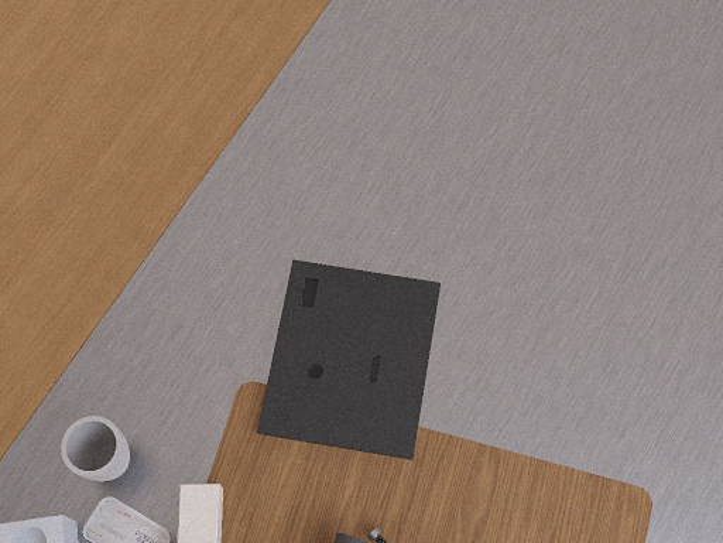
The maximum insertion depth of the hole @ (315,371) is 0.6 cm.
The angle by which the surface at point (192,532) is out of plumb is 90°.
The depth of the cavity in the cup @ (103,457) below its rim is 6.8 cm.
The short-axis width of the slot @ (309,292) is 1.3 cm.
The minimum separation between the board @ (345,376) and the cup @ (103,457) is 11.8 cm.
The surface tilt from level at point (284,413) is 0°.
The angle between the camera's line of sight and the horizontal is 70°.
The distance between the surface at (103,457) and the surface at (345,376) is 23.8 cm.
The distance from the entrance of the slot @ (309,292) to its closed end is 0.6 cm.
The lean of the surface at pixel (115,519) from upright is 90°.
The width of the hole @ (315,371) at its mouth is 1.5 cm.
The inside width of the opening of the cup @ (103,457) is 4.4 cm.
